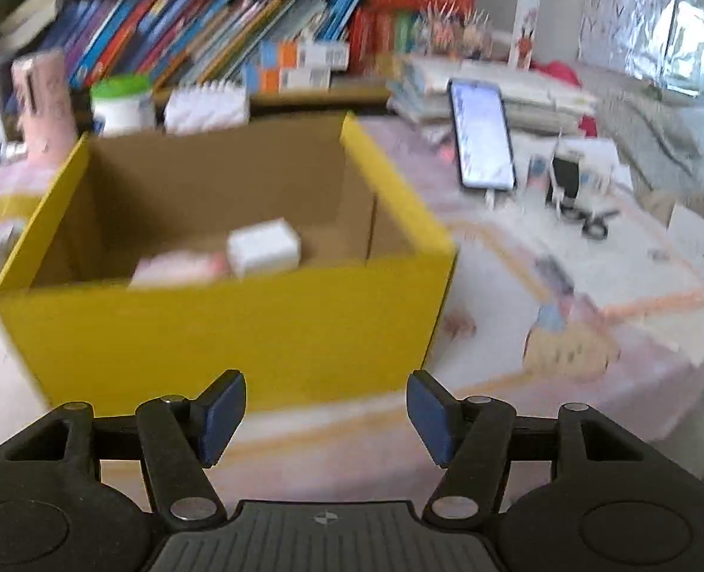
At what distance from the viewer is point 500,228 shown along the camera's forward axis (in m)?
0.483

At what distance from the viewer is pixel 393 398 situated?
0.979ft

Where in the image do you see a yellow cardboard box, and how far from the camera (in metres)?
[221, 337], 0.222 metres

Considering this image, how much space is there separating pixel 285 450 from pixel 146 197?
0.858 ft

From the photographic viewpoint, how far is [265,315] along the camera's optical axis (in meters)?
0.220

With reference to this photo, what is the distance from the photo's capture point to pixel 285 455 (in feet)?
0.846

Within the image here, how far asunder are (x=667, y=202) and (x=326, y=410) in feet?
3.966

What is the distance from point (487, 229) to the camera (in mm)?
482

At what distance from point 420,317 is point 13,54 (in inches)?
30.33

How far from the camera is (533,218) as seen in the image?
1.630 feet

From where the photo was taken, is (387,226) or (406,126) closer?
(387,226)

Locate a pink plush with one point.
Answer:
(179,268)

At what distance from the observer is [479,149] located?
52.2 cm

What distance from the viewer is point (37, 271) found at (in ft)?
0.726

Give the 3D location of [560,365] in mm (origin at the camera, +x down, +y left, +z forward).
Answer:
(65, -172, 336)

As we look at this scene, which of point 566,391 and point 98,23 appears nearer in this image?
point 566,391

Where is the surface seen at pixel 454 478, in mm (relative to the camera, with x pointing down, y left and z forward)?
(31, -17, 66)

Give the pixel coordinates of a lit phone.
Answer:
(481, 143)

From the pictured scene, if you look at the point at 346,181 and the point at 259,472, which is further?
the point at 346,181

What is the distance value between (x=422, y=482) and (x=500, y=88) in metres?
0.520

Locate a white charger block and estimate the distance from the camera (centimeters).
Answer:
(263, 247), 37.3 centimeters
